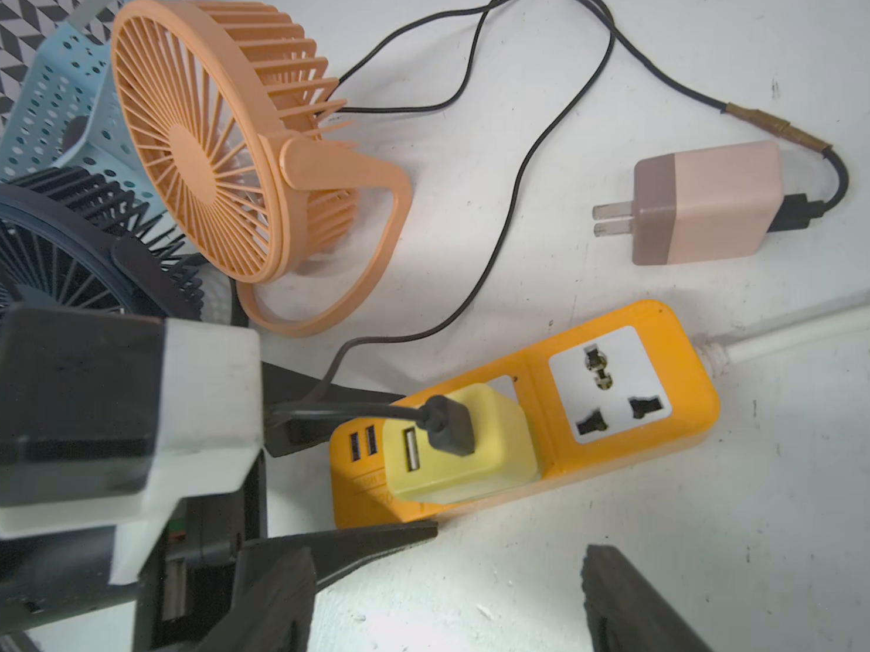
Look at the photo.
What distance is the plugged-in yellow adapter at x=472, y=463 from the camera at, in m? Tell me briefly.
Looks like 0.117 metres.

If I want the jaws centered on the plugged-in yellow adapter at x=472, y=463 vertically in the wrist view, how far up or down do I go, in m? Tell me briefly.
About 0.004 metres up.

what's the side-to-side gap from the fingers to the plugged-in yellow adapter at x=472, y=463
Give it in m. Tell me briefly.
0.012 metres right, roughly.

